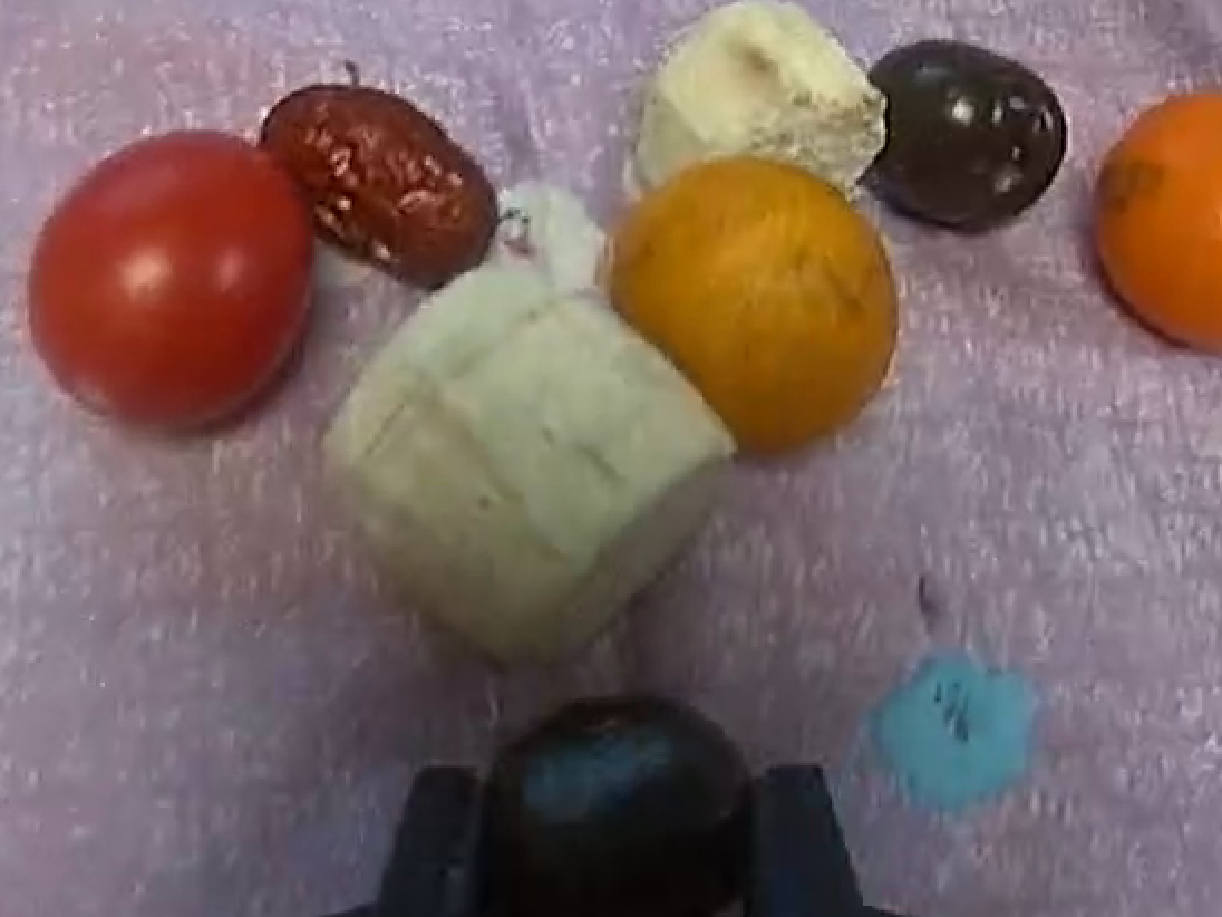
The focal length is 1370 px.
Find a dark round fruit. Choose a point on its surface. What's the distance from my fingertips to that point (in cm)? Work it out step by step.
Where the fingertips would meet: pixel (606, 810), depth ≈ 13.1 cm
Dark round fruit: pixel (971, 148), depth ≈ 16.3 cm
Ahead = object depth - fingertip depth = 16.3 - 13.1 = 3.2 cm
Right of the fingertips ≈ 4.5 cm
Down from the fingertips ≈ -7.2 cm
Total distance = √(ahead² + right² + down²) = √(3.2² + 4.5² + (-7.2)²) = 9.1 cm
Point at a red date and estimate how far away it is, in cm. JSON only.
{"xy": [389, 190], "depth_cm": 14.8}
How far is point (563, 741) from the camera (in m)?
0.116
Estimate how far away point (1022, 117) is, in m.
0.163
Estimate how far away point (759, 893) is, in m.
0.103
